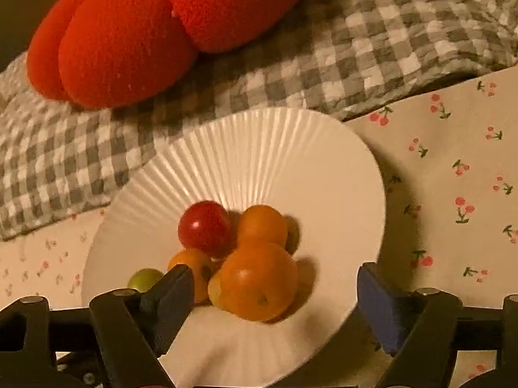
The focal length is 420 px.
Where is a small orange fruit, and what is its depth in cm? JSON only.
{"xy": [205, 266], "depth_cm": 25.3}
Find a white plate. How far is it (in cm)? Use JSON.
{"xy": [299, 161], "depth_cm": 28.3}
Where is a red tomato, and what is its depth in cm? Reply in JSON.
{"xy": [205, 228], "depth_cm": 27.2}
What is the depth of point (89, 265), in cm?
27.9
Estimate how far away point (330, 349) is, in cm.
21.3
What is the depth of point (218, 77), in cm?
35.9
